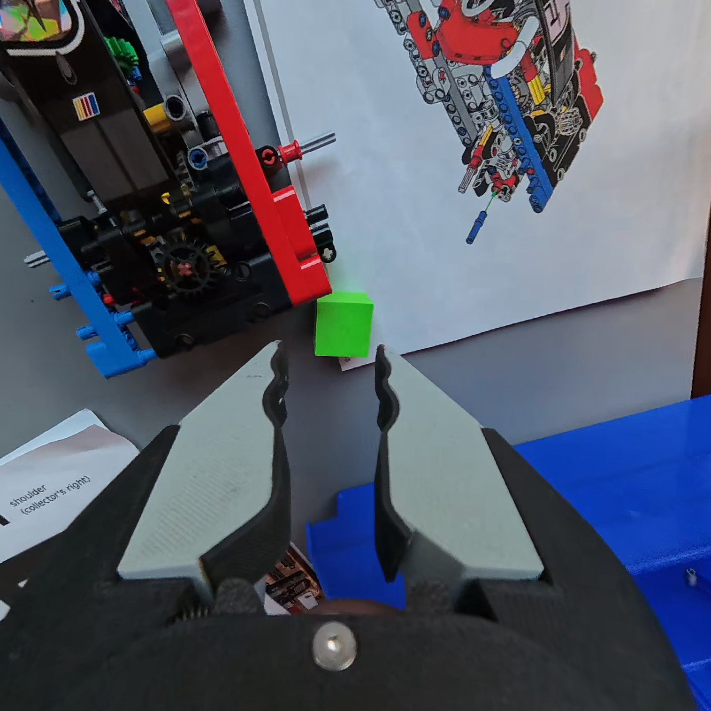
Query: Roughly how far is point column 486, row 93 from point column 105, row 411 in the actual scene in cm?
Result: 23.5
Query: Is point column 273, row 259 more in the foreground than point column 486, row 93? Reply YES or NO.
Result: YES
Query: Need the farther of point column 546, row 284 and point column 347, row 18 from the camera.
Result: point column 546, row 284
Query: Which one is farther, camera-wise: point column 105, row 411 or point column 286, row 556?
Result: point column 286, row 556
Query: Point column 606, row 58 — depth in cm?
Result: 17.7
